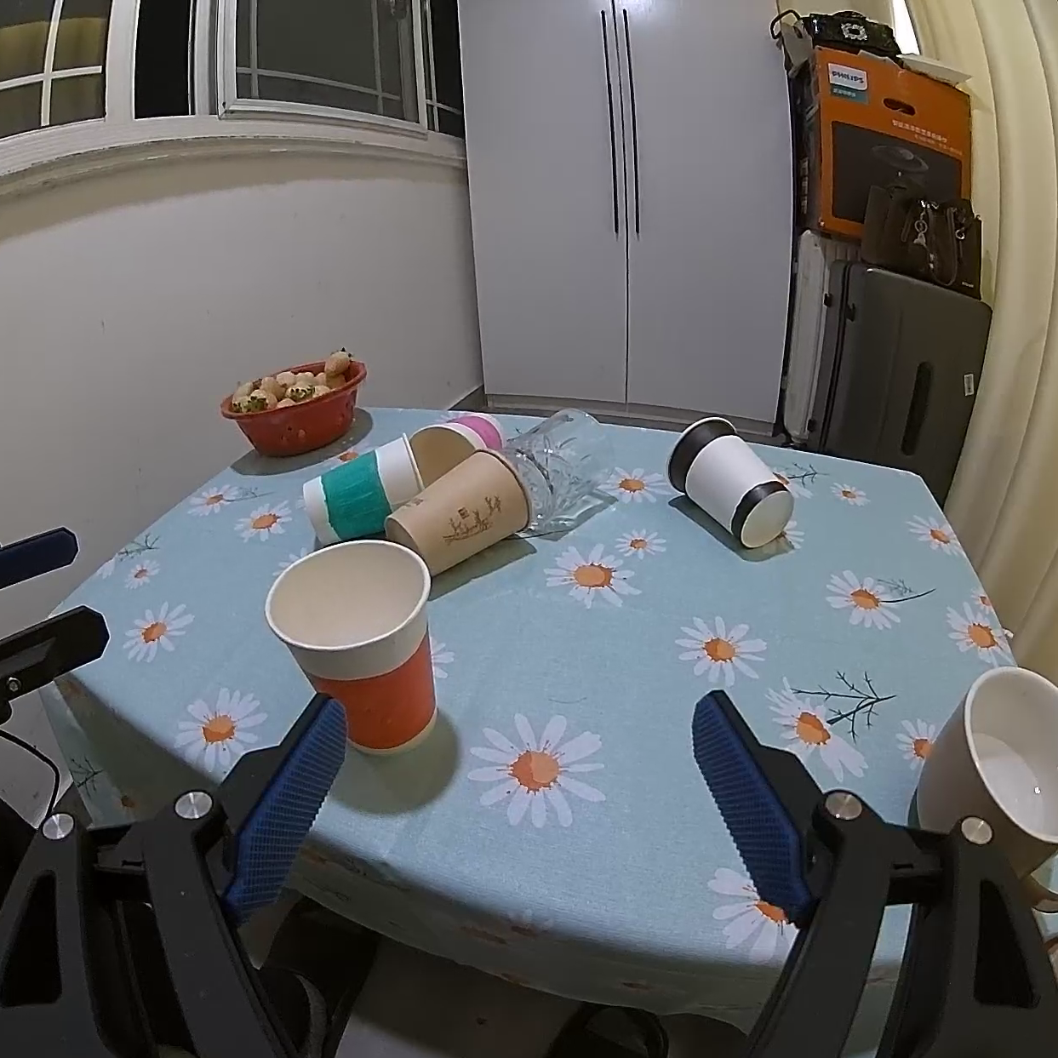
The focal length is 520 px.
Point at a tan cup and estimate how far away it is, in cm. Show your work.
Location: (477, 505)
Opposite edges: (435, 482), (482, 549)
Size in pixels = √((482 - 435)² + (549 - 482)²) = 82 px
Actual size ≈ 5.6 cm
Depth = focal length × actual size / size in pixels = 520 × 5.6 / 82 = 35.5 cm
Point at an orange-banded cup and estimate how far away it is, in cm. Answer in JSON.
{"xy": [349, 609], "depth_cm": 24.3}
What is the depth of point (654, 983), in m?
0.181
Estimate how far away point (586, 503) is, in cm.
43.5
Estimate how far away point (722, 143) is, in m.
1.034
